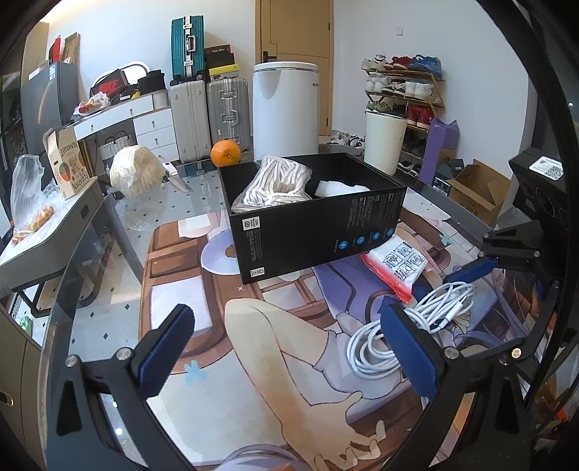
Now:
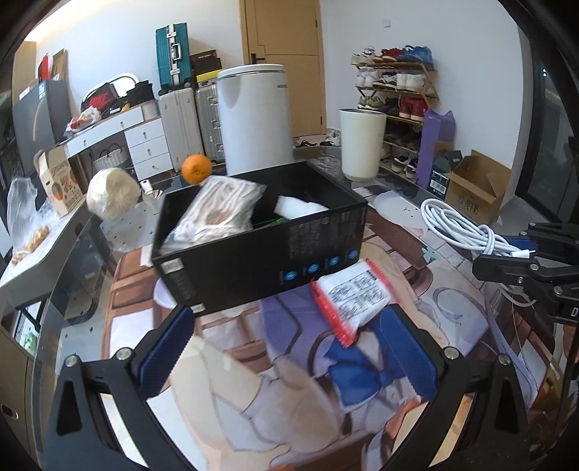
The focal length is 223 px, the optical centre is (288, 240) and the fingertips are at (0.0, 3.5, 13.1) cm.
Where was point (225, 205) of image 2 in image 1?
[287, 179]
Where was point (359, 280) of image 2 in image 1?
[401, 250]
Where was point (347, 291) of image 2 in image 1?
[396, 258]
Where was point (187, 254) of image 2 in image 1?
[265, 214]
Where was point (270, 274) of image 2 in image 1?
[328, 241]
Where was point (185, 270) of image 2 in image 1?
[260, 229]
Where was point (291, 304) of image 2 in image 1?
[342, 271]
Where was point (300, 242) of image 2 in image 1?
[357, 214]
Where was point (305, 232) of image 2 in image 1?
[362, 205]
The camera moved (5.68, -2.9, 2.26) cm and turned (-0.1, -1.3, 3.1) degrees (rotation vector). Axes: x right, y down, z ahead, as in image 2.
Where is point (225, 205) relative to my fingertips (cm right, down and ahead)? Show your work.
Same point in image 1: (287, 179)
Lens distortion: small
With the camera's turn undone = (287, 179) rotated by (0.1, 1.3, -3.1) degrees = (289, 179)
Parallax in x = 289 − 225 = 64 px
Pixels from centre = 289 − 288 = 1 px
Depth = (focal length × move right − pixels from centre × move ahead) / parallax = (223 × 5.68 − 1 × 2.26) / 64 = (1266.64 − 2.26) / 64 = 1264.38 / 64 = 19.8 cm
Right of the camera ≈ -5.8 cm
Down from the camera ≈ -3.2 cm
Offset = (right, down, depth) − fingertips = (-5.8, -3.2, 19.8) − (0.0, 3.5, 13.1) = (-5.8, -6.7, 6.7) cm
Between the fingers? no
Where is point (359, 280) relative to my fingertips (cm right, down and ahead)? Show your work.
Same point in image 1: (401, 250)
Lens distortion: too large to triangulate
Depth ≈ 17.4 cm
Right of the camera ≈ 5.8 cm
Down from the camera ≈ 3.3 cm
Offset = (right, down, depth) − fingertips = (5.8, 3.3, 17.4) − (0.0, 3.5, 13.1) = (5.8, -0.2, 4.3) cm
Between the fingers? no
